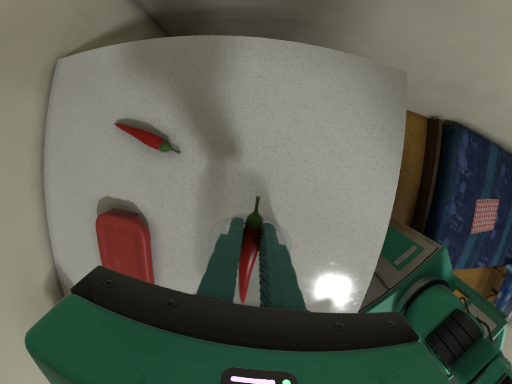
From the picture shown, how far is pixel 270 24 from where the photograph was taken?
0.559m

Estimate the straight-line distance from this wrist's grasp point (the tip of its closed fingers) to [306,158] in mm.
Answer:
126

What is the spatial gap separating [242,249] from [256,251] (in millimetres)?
13

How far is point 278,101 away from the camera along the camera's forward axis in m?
0.263

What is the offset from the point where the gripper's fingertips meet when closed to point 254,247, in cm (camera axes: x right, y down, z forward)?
(0.3, 1.1, -1.4)

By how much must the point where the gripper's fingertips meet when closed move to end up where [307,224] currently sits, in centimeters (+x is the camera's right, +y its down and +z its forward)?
(7.3, 0.6, 8.5)

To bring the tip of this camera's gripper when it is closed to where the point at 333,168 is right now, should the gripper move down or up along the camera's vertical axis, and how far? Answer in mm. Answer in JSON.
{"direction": "up", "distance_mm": 68}

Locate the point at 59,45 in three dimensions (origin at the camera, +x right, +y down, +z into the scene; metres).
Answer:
(-0.388, -0.289, 0.246)

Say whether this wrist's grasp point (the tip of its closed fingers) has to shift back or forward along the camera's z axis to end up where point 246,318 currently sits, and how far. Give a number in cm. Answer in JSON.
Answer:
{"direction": "back", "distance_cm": 14.0}

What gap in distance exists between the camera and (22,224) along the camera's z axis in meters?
0.247

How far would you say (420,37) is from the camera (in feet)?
1.311

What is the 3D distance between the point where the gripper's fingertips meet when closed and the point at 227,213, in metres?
0.093

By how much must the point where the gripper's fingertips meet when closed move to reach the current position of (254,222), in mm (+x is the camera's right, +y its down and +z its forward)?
(3, -11, -16)

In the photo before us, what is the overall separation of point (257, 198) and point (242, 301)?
0.113m

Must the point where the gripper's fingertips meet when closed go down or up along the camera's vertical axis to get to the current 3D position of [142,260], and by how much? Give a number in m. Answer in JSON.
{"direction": "down", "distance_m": 0.063}

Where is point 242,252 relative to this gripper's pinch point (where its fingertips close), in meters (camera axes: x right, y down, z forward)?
(-0.008, 0.016, -0.012)

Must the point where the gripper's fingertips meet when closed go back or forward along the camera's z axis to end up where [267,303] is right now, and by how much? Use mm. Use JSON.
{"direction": "back", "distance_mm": 107}

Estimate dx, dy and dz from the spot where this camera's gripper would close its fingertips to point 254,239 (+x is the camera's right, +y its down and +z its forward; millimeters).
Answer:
(3, 4, -15)

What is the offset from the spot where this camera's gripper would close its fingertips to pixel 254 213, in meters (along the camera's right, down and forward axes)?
(0.003, -0.019, -0.012)
